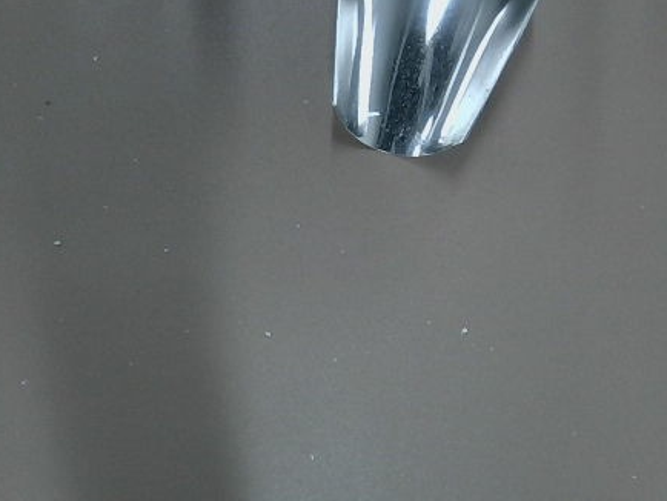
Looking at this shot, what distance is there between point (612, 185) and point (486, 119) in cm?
7.5

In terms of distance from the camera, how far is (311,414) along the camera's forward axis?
1.230ft

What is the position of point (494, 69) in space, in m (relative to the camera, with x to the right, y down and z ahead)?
(0.078, -0.087, 0.347)

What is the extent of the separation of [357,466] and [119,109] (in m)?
0.224

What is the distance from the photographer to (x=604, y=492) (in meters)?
0.381

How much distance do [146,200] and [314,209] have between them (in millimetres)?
87

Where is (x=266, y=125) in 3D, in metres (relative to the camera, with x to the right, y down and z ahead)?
(-0.035, -0.065, 0.369)

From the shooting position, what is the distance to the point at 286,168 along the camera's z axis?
1.213ft

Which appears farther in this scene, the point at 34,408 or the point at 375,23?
the point at 34,408

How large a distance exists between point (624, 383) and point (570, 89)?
0.158 metres

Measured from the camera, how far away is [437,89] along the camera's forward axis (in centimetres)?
34.9

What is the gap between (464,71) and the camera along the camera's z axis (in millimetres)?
347

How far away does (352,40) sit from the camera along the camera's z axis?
1.138 ft

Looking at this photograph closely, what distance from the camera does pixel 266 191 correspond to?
370 mm

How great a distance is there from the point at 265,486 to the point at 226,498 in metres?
0.021

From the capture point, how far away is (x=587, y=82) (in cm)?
37.3

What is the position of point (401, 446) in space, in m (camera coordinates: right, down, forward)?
(0.036, 0.105, 0.377)

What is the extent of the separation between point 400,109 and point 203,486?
0.221m

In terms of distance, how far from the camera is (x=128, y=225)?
1.208ft
